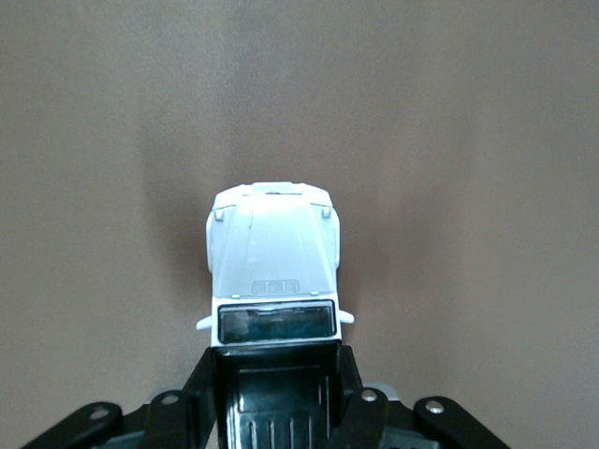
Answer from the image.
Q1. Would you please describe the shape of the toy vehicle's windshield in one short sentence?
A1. The windshield is roughly rectangular.

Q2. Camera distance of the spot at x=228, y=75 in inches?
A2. 5.8

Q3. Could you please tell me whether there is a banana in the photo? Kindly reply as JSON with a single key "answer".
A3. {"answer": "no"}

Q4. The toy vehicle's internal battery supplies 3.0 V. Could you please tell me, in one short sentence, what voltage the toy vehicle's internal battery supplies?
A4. The toy vehicle's internal battery supplies 3.0 V.

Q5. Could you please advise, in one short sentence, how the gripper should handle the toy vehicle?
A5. Please hold it gently by the sides of its body and avoid pressing on the small side mirrors.

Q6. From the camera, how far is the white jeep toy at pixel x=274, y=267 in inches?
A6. 5.2

